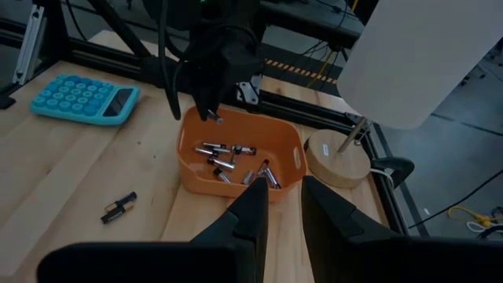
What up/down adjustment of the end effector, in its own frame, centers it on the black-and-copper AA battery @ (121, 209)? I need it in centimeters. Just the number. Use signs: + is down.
15.4
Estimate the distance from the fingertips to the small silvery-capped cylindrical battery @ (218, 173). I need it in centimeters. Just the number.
33.5
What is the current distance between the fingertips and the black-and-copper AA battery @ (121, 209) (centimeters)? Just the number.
31.9
